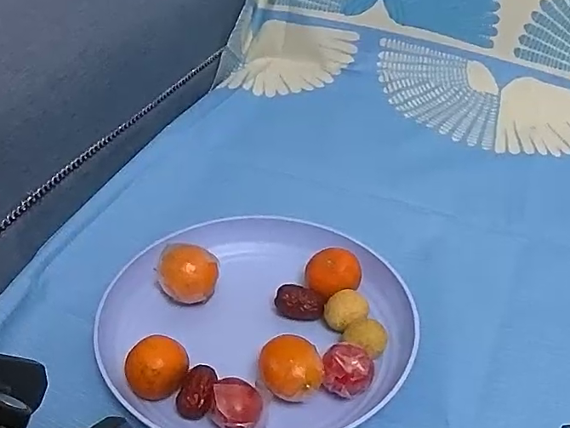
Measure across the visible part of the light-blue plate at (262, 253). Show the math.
Actual size ≈ 20.0 cm
Edges: (94, 336), (418, 336)
Size in the image = 418 − 94 = 324 px
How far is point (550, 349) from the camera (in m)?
0.411
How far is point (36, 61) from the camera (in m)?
0.423
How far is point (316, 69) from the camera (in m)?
0.701
